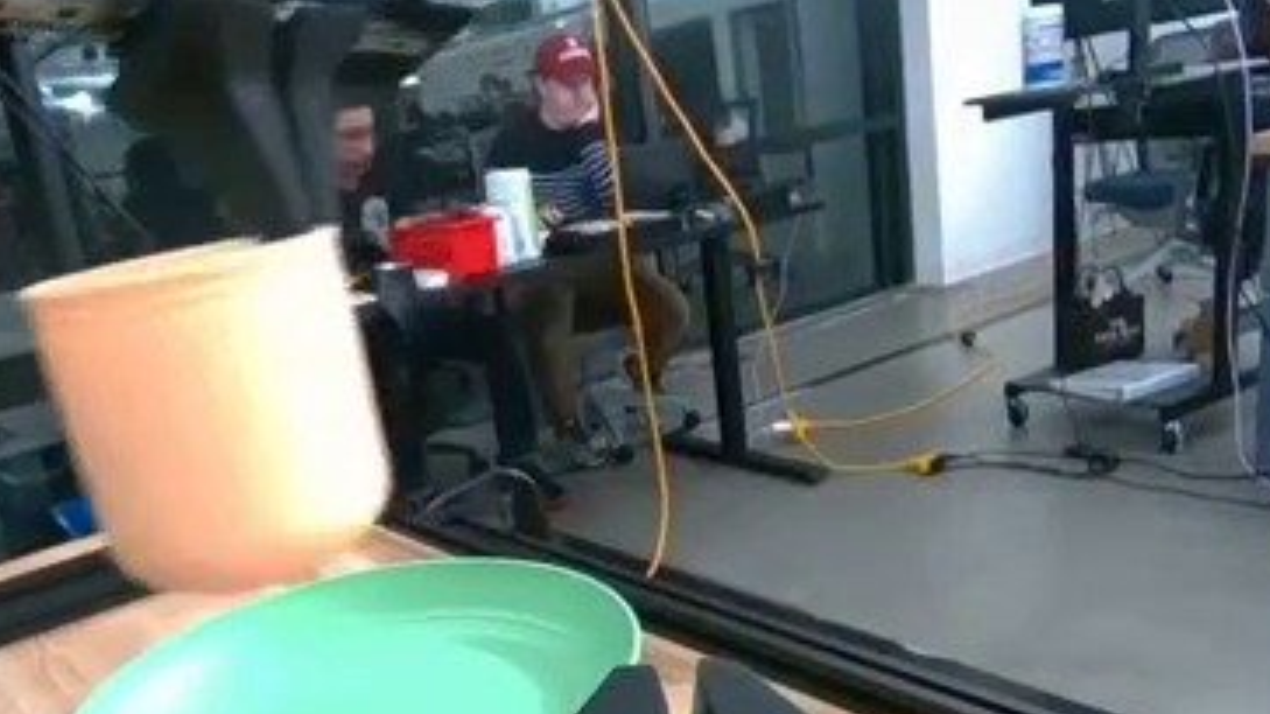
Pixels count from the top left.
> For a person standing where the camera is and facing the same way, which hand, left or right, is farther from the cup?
right
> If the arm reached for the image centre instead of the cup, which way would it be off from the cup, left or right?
right
